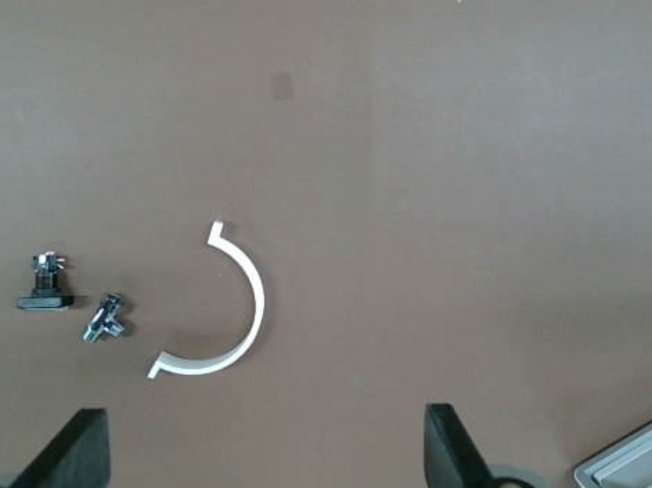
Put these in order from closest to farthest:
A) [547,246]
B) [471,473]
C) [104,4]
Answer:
[471,473], [104,4], [547,246]

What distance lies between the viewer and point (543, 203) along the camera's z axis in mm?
612

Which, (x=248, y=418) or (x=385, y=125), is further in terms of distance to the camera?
(x=248, y=418)

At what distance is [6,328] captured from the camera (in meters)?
0.61

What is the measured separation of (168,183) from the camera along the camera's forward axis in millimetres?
592

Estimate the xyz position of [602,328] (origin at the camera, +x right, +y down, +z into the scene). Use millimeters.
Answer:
(319, 97, 635)

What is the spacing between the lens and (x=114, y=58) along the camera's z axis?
1.870ft

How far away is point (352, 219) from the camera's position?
1.988 ft

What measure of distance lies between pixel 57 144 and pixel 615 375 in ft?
2.27

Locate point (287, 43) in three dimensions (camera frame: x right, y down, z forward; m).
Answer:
(-0.043, -0.220, 0.575)

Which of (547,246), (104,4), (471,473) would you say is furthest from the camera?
(547,246)

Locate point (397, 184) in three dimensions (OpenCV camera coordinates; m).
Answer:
(0.080, -0.067, 0.602)

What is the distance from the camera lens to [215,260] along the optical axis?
1.990 feet

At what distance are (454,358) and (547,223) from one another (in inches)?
7.38

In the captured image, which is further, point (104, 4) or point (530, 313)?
point (530, 313)

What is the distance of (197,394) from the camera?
62.9cm

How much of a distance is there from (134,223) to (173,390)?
20.0 cm

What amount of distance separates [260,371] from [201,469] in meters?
0.14

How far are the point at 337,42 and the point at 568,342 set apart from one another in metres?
0.43

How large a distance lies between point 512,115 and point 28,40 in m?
0.54

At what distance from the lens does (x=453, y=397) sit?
0.64 meters

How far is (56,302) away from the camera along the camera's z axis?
0.58 meters

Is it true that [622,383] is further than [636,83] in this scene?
Yes
